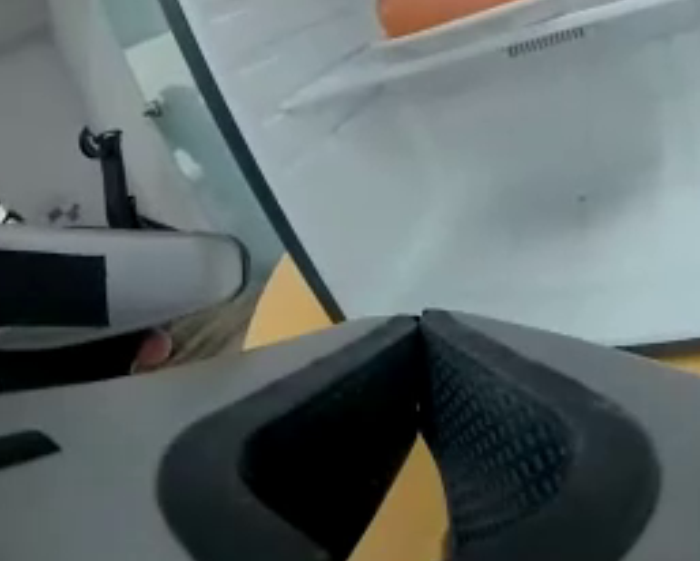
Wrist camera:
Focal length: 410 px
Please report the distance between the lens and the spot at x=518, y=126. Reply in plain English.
The camera sees the spot at x=518, y=126 at a depth of 37.1 centimeters.

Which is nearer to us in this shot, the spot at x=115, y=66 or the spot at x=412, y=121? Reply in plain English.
Of the spot at x=115, y=66 and the spot at x=412, y=121, the lower depth value goes to the spot at x=412, y=121.

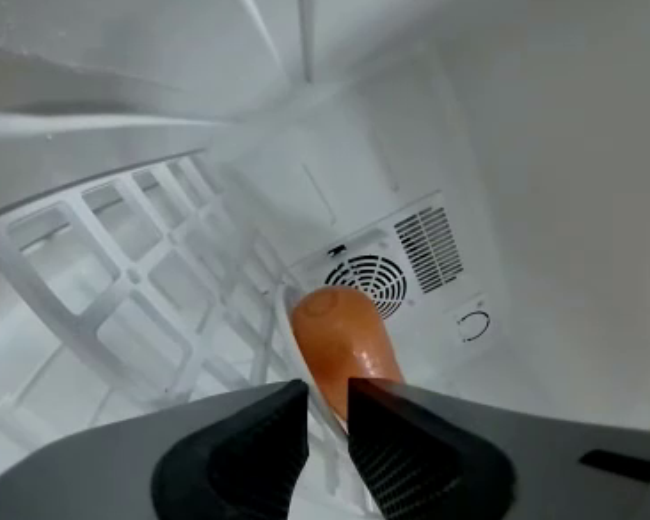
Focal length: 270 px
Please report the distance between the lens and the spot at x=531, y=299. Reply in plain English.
The camera sees the spot at x=531, y=299 at a depth of 21.0 centimeters.

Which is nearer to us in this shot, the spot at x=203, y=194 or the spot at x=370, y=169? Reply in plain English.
Of the spot at x=203, y=194 and the spot at x=370, y=169, the lower depth value goes to the spot at x=203, y=194.

